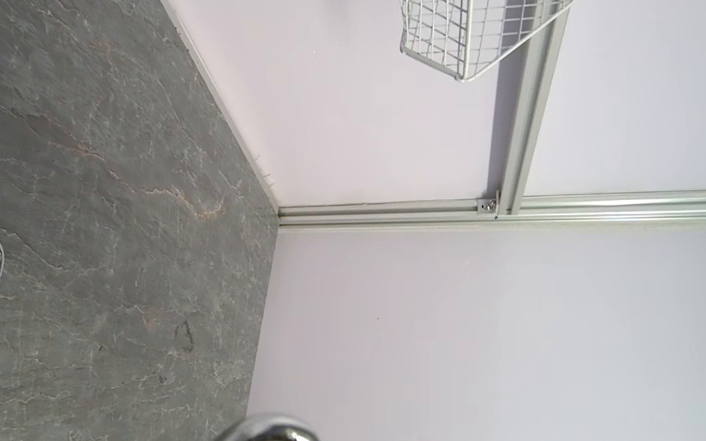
**How far from the camera would you say the spot at (556, 246) is?
A: 143 cm
B: 82 cm
C: 252 cm
D: 46 cm**
B

**From the camera's point of view, which is nearer: the spot at (272, 211) or the spot at (406, 93)?
A: the spot at (406, 93)
B: the spot at (272, 211)**
A

**Which of the spot at (190, 399) or the spot at (40, 398) is the shorter distance from the camera?
A: the spot at (190, 399)
B: the spot at (40, 398)**
B

